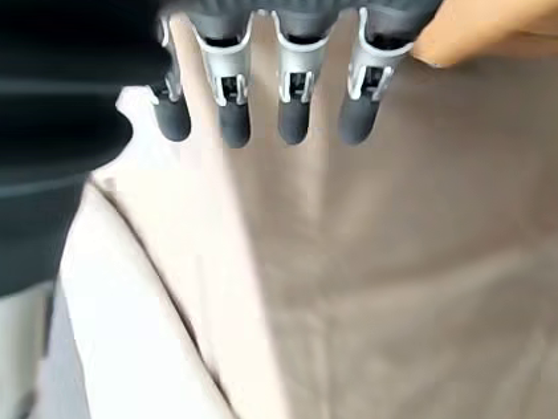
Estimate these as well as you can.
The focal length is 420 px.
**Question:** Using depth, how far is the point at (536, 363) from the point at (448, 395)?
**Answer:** 123 millimetres

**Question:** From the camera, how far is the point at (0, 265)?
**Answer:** 60 millimetres

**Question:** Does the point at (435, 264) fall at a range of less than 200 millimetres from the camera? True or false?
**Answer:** False

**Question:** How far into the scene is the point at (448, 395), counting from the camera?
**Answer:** 395 millimetres

